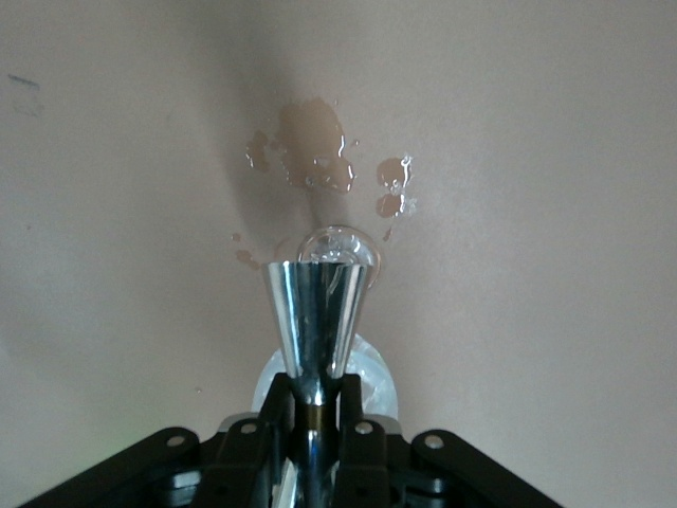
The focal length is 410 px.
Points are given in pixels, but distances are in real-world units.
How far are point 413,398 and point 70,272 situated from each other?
1.137 ft

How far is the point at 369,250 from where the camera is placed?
0.333 m

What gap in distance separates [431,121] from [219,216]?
6.86 inches

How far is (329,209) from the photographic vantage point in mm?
315

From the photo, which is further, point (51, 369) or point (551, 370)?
point (51, 369)

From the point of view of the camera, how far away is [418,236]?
12.77 inches

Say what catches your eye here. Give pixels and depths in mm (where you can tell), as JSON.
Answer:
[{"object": "shiny metal cone-shaped jigger", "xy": [317, 307], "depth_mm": 132}, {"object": "glass", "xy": [336, 246]}]

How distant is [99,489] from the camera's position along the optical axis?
3.60 inches

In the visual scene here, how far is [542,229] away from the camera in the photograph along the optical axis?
0.315 m

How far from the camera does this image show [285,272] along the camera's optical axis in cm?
13.3

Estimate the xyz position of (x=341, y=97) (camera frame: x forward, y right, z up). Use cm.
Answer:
(27.2, -0.1, 10.7)

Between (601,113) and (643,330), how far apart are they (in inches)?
8.24

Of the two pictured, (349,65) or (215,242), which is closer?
(349,65)

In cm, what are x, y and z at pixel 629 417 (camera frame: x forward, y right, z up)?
(42.3, 30.0, -16.5)

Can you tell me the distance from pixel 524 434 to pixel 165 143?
45.4cm

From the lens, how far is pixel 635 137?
27.5cm

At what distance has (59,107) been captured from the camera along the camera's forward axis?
284 millimetres

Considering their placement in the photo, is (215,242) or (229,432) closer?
(229,432)
